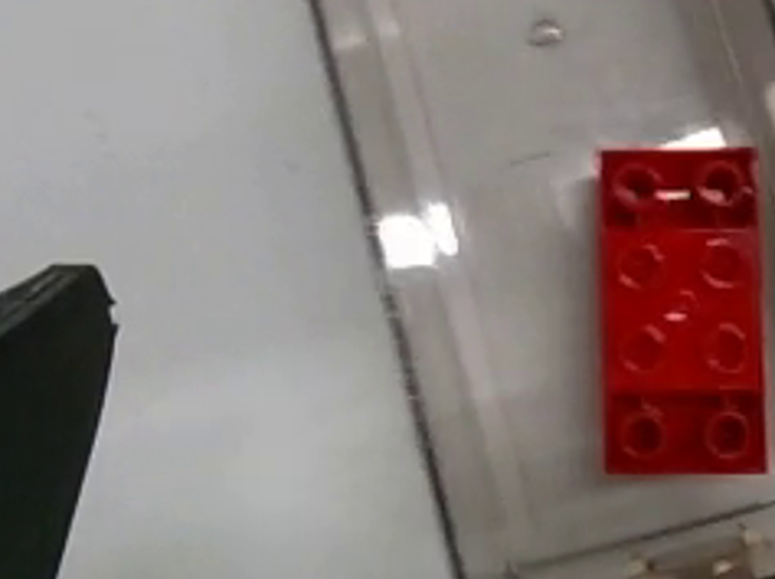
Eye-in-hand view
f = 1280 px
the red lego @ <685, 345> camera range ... 24.5 cm
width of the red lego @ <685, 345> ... 3.0 cm
